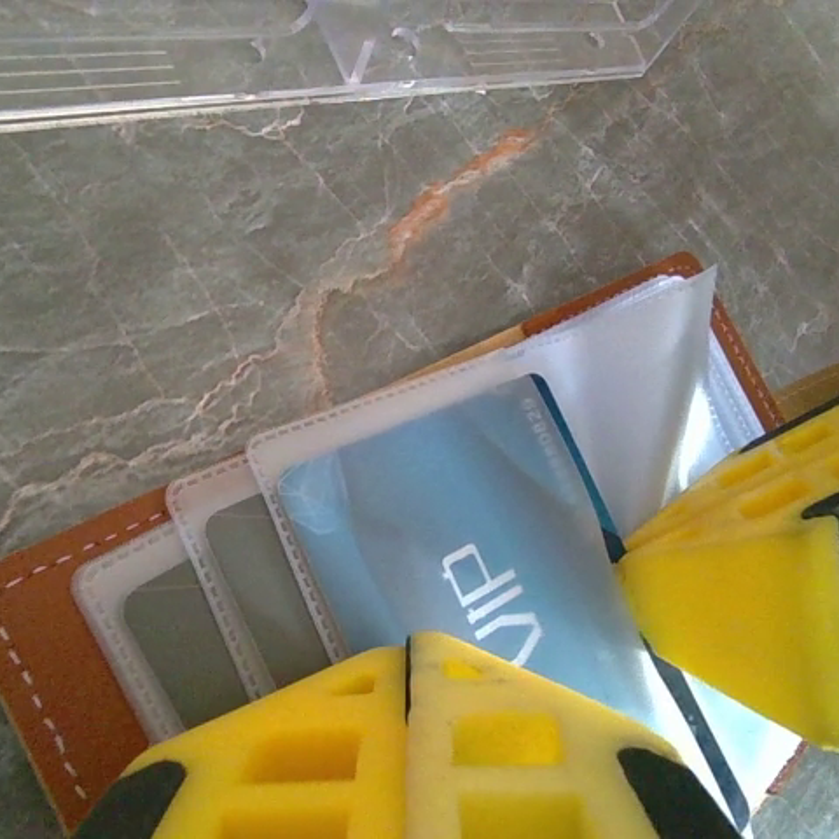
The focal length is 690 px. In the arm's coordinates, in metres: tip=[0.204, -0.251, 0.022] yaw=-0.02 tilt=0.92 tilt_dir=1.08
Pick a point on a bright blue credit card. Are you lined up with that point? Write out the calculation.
Bright blue credit card: pixel (457, 523)
Going straight down, the gripper lands at: (372, 674)
Error right in the image ≈ 0.009 m
Error up in the image ≈ 0.022 m
Image right, in the arm's axes = (cos(yaw), sin(yaw)) = (cos(-0.02), sin(-0.02)) = (1.000, -0.020)
Image up, in the arm's axes = (-sin(yaw), cos(yaw)) = (0.020, 1.000)
Move = error right × image right + error up × image up = 0.009 × (1.000, -0.020) + 0.022 × (0.020, 1.000) = (0.009, 0.022) m
New position = tip + move = (0.204, -0.251) + (0.009, 0.022) = (0.213, -0.229) m
Length of the move = √(0.009² + 0.022²) = 0.024 m
Lined up (within 0.02 m)? 0.024 ≥ 0.02, so no
